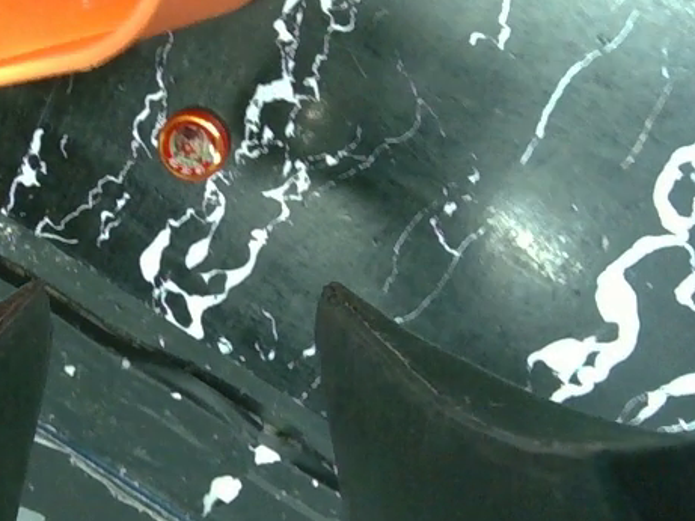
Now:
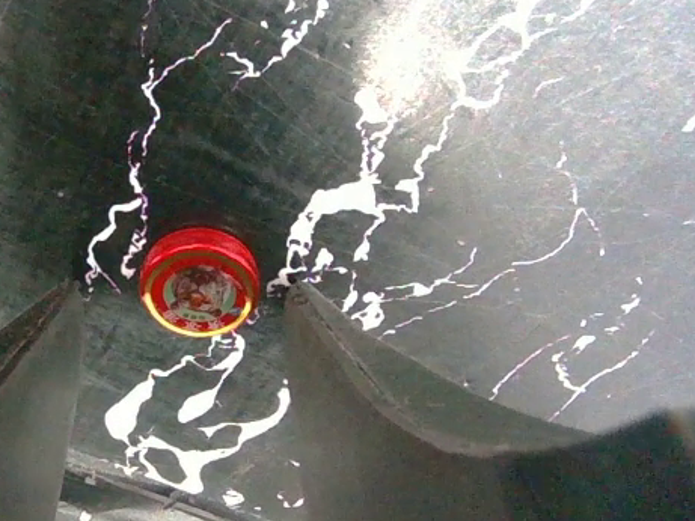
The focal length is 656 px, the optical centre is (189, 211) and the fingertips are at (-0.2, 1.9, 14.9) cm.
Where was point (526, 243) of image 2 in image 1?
[392, 125]
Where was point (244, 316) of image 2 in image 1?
[217, 166]
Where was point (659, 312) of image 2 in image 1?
[496, 183]
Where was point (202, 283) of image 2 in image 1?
[191, 138]
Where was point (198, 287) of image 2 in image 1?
[188, 141]
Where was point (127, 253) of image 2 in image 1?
[154, 128]
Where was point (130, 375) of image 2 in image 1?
[155, 224]
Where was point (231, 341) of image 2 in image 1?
[216, 197]
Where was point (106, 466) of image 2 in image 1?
[140, 306]
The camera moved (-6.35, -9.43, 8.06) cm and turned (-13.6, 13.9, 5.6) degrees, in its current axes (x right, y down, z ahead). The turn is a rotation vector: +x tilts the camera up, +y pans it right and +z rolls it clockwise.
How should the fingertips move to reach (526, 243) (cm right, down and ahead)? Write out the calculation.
Same point in image 1: (392, 125)
Lens distortion: small
With the camera's turn undone = (392, 125) rotated by (13.6, -13.9, -5.6) degrees = (216, -47)
Disparity in x = 216 - 526 = -310 px
Pixels from centre = 216 - 189 = 27 px
Depth = (focal length * move right - pixels from centre * move ahead) / disparity = (656 * (-6.35) - 27 * 8.06) / (-310) = (-4165.6 - 217.62) / (-310) = -4383.22 / (-310) = 14.1 cm
Right of the camera = (x - centre x) * depth / focal length = (526 - 189) * 14.1 / 656 = 7.2 cm
Down from the camera = (y - centre y) * depth / focal length = (243 - 211) * 14.1 / 656 = 0.7 cm
From the fingertips = (right, down, depth) - fingertips = (7.2, 0.7, 14.1) - (-0.2, 1.9, 14.9) = (7.4, -1.2, -0.8) cm
Would the fingertips close on that exact spot? no
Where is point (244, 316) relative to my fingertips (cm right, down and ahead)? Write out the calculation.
Same point in image 1: (217, 166)
Lens distortion: small
With the camera's turn undone = (217, 166) rotated by (13.6, -13.9, -5.6) degrees = (40, 6)
Disparity in y = 6 - 316 = -310 px
Pixels from centre = 6 - 211 = -205 px
Depth = (focal length * move down - pixels from centre * move ahead) / disparity = (656 * (-9.43) - (-205) * 8.06) / (-310) = (-6186.08 - (-1652.3)) / (-310) = -4533.78 / (-310) = 14.6 cm
Right of the camera = (x - centre x) * depth / focal length = (244 - 189) * 14.6 / 656 = 1.2 cm
Down from the camera = (y - centre y) * depth / focal length = (316 - 211) * 14.6 / 656 = 2.3 cm
From the fingertips = (right, down, depth) - fingertips = (1.2, 2.3, 14.6) - (-0.2, 1.9, 14.9) = (1.4, 0.4, -0.3) cm
Would the fingertips close on that exact spot? yes
